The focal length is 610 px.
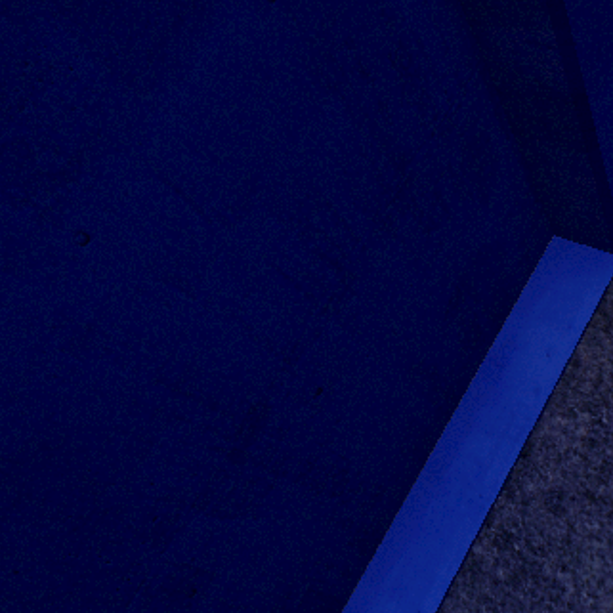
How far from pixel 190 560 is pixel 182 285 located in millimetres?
1335

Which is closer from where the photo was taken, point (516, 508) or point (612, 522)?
point (612, 522)

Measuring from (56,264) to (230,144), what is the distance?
704mm

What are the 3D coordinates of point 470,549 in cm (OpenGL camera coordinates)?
(102, -145, -389)

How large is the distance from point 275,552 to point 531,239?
8.37ft

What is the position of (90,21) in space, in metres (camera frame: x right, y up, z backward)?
(-0.61, 0.81, -1.67)

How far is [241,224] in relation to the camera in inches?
91.8

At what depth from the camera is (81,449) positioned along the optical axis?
2.25 m

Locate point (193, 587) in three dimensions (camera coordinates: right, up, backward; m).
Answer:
(-0.49, -1.23, -2.98)

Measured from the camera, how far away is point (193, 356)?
2.43 m

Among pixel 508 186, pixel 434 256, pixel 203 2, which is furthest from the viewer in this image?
pixel 508 186

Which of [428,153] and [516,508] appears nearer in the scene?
[428,153]

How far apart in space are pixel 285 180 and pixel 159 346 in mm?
787

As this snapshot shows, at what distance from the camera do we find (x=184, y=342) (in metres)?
2.37

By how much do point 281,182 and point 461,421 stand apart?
2481 mm

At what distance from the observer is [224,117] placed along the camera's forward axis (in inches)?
82.3

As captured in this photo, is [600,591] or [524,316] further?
[524,316]

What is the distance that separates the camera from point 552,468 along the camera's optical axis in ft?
12.5

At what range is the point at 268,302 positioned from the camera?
260 centimetres

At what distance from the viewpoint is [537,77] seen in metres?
2.85

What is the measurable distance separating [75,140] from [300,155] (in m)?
0.90

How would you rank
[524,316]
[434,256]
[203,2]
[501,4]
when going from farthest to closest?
[524,316]
[434,256]
[501,4]
[203,2]

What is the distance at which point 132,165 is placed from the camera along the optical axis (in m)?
1.94
